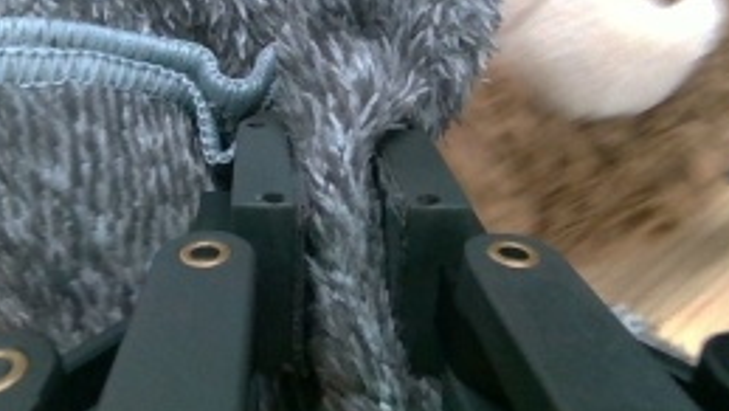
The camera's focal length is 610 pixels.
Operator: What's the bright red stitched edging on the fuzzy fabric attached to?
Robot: The edging is light blue-grey, not red, and it's sewn along the fuzzy grey fabric.
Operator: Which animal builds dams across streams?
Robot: the beaver
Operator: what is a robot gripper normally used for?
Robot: grasping and moving objects
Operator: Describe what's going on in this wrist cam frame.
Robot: A dark two-jaw gripper is holding a fold of fuzzy grey fabric between its fingers. The fabric has a light blue-grey stitched edge on the left. Behind it on the right are a blurry brown surface and a pale rounded object that's hard to identify.
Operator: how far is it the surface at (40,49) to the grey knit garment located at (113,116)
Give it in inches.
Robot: 0.6
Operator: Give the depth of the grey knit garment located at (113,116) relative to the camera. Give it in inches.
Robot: 3.8
